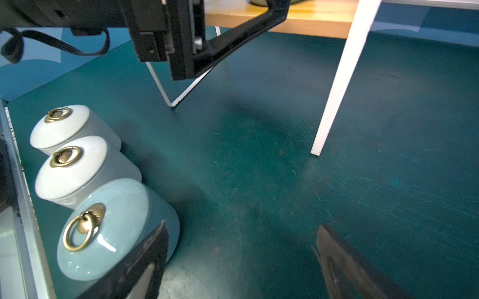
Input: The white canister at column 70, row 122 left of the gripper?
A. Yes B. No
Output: A
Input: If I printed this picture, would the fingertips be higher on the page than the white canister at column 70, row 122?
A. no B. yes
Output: A
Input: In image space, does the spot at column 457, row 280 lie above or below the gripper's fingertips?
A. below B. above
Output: A
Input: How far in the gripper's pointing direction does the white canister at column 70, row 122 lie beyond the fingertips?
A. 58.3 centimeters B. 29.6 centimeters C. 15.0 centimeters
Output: C
